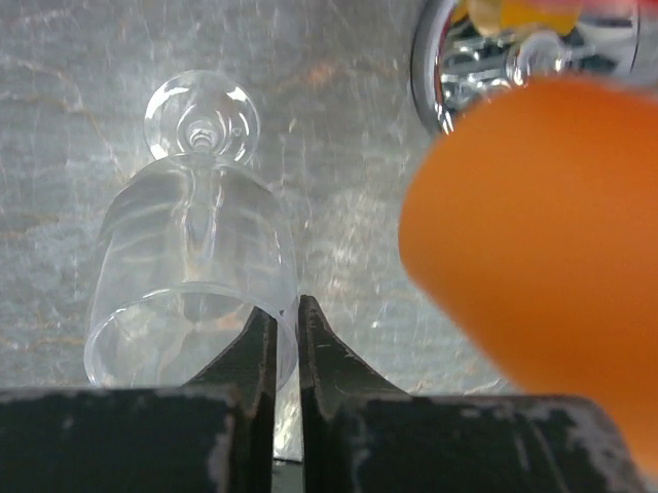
**How far from the camera would you say the surface at 627,386 is, in cm?**
About 8.8 centimeters.

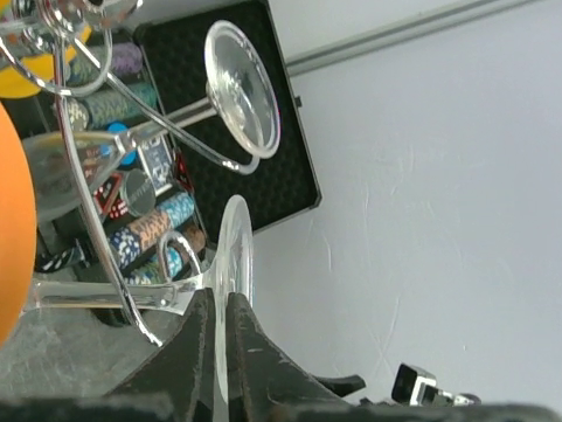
**How far from the camera would you say the surface at 505,153 is, in cm?**
About 81.9 centimeters.

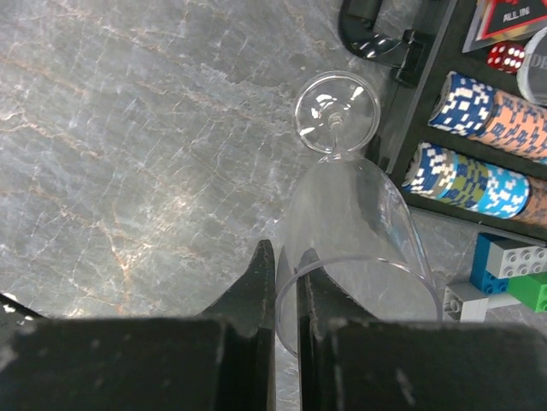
**How far from the camera would you say the surface at 147,258 is, in cm?**
About 32.1 centimeters.

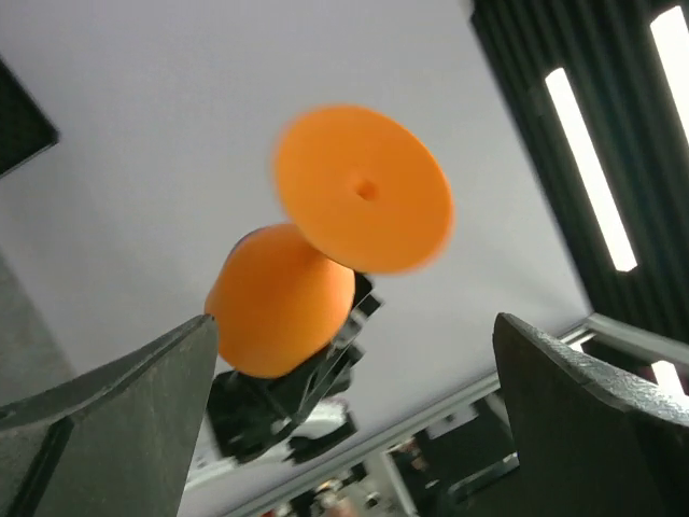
**How far from the camera would you say the surface at 677,451 is, in cm?**
About 6.0 centimeters.

